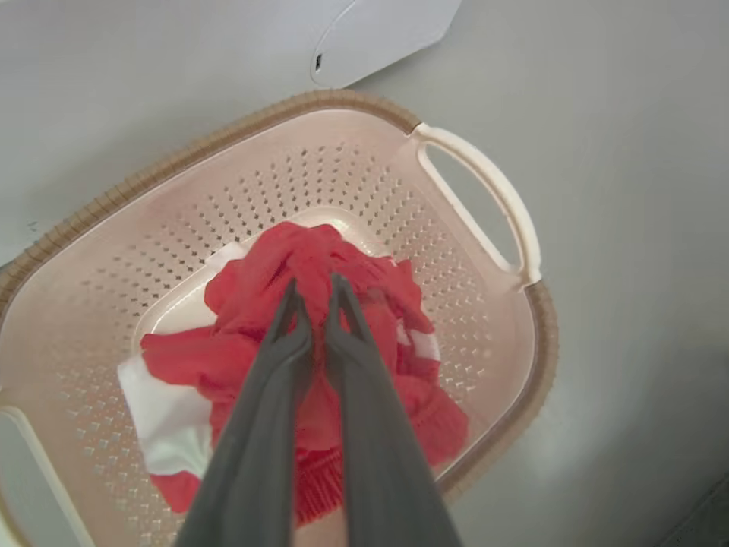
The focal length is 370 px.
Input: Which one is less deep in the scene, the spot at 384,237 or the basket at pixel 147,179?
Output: The nearer one is the basket at pixel 147,179.
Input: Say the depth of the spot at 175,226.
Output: Somewhere near 25.4 cm.
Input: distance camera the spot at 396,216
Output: I'd say 34.0 cm.
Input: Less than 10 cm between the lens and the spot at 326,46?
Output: no
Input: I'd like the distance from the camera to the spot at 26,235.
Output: I'd say 28.4 cm.
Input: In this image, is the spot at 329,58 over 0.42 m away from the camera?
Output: no
